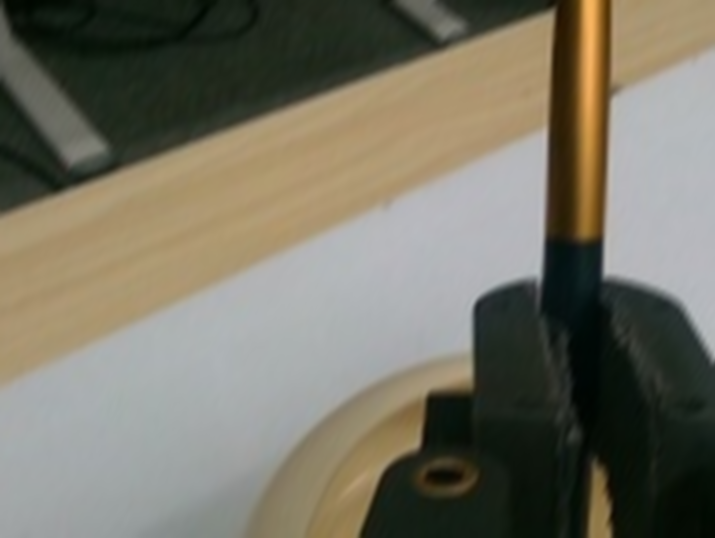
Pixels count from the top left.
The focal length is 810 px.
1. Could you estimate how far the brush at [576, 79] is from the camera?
~84 mm
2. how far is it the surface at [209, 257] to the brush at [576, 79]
~264 mm
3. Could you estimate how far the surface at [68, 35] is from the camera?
~1741 mm
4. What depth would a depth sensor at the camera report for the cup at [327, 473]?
~136 mm
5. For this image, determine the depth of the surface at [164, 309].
~317 mm
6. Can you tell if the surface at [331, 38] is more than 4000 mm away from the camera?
no
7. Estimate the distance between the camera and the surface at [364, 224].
~320 mm
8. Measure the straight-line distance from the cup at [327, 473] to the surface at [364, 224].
~191 mm
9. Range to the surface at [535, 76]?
~425 mm
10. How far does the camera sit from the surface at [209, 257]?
~335 mm
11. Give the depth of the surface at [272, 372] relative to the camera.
~271 mm
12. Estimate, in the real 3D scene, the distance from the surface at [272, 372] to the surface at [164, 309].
~66 mm
